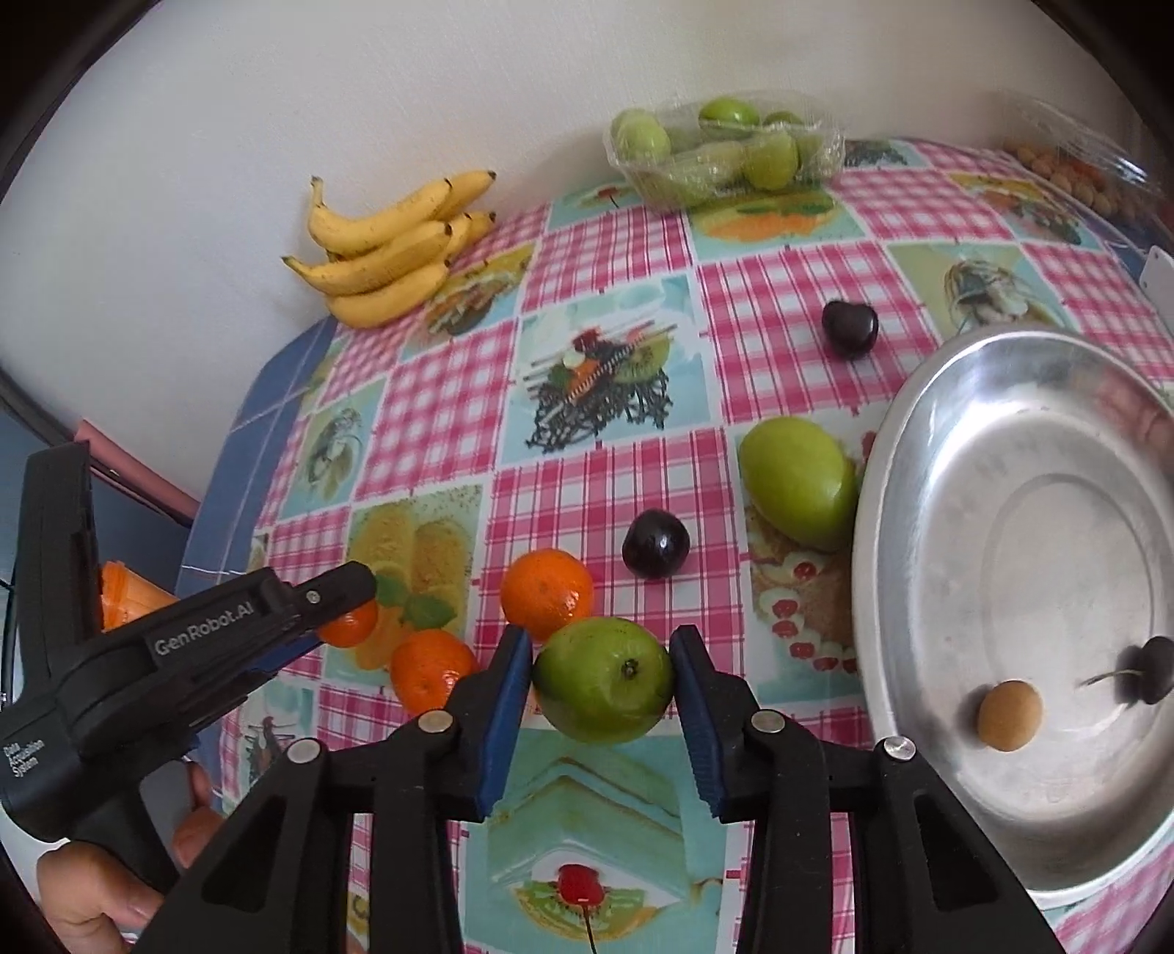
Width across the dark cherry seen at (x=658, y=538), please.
2.4 cm
